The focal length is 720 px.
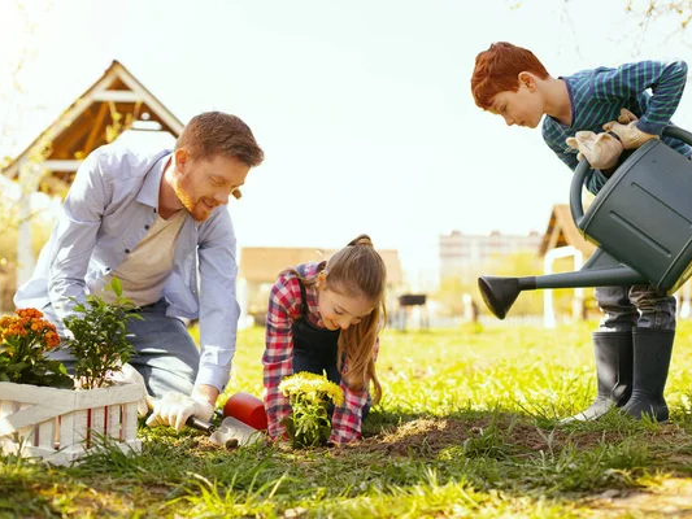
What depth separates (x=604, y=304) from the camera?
2964mm

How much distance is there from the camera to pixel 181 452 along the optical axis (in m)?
2.42

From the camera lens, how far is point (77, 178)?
310 cm

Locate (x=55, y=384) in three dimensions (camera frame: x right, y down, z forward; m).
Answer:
(-0.89, 0.39, 2.22)

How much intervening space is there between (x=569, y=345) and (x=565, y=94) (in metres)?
5.28

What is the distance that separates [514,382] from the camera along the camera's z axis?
13.6ft

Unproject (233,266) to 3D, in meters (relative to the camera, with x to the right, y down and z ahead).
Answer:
(-0.51, 0.03, 3.28)

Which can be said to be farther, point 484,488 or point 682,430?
point 682,430

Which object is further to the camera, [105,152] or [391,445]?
[105,152]

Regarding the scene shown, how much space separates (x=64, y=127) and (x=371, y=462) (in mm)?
9793

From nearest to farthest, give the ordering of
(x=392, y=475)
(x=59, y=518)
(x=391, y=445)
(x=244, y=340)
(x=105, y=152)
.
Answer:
1. (x=59, y=518)
2. (x=392, y=475)
3. (x=391, y=445)
4. (x=105, y=152)
5. (x=244, y=340)

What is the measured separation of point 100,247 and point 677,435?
2446mm

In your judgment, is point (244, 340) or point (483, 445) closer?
point (483, 445)

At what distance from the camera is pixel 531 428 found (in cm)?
257

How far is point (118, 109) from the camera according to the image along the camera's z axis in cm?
1093

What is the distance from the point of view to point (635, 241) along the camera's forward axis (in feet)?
7.81

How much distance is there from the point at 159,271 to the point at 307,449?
129 centimetres

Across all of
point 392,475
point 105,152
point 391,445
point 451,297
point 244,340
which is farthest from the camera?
point 451,297

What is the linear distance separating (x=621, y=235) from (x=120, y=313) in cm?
165

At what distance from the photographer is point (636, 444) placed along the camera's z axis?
2128 millimetres

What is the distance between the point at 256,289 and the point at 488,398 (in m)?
26.1

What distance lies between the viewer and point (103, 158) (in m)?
3.11

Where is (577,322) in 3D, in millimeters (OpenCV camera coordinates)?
(4115, 1122, 12894)
